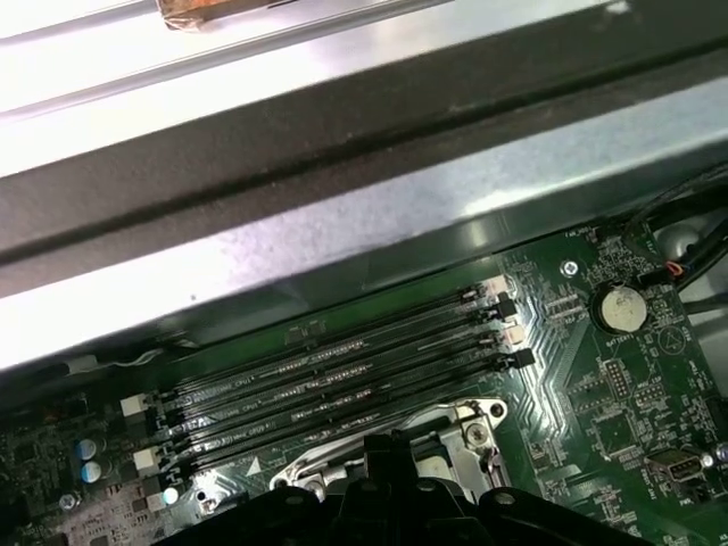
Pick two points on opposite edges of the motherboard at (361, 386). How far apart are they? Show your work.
True size ~ 26.5 cm
Edges: (92, 386), (713, 386)
Size in the image = 713 - 92 = 621 px
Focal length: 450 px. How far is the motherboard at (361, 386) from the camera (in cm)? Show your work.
Depth = focal length * true size / size in the image = 450 * 26.5 / 621 = 19.2 cm
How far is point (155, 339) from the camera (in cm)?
16.2
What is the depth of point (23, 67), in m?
0.23
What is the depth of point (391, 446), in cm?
13.9
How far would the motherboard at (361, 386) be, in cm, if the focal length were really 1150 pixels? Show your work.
Depth = focal length * true size / size in the image = 1150 * 26.5 / 621 = 49.1 cm
